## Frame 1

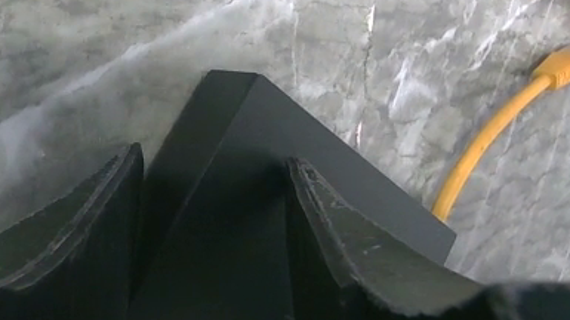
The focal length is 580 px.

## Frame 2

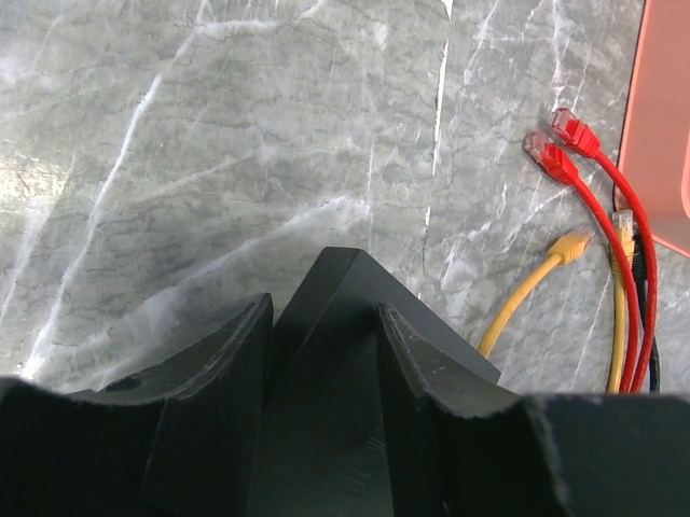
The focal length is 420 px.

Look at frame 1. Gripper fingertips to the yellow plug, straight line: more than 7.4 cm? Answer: yes
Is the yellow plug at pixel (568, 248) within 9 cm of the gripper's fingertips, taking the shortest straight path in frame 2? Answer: no
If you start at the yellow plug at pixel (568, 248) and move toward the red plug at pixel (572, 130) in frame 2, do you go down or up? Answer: up
